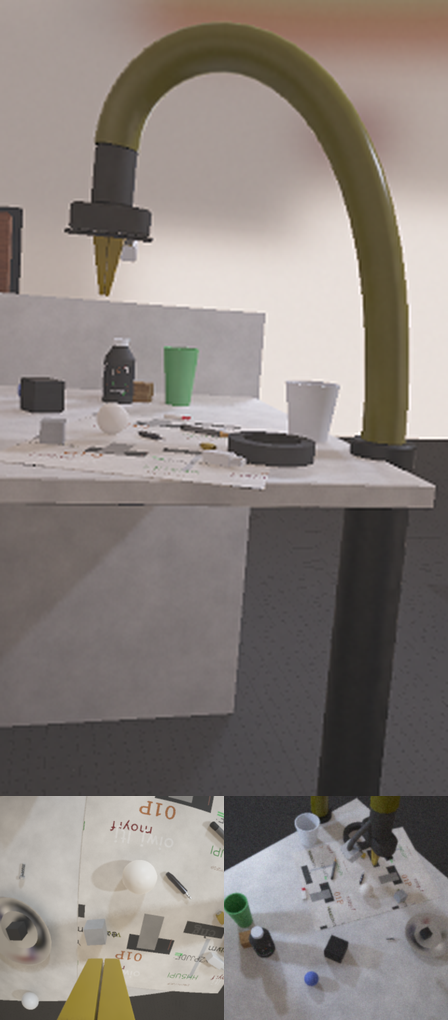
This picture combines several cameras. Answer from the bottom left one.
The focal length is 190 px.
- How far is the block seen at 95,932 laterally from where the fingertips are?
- 3.2 cm to the left
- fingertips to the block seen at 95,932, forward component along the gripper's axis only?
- 16.1 cm
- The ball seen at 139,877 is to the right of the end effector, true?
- yes
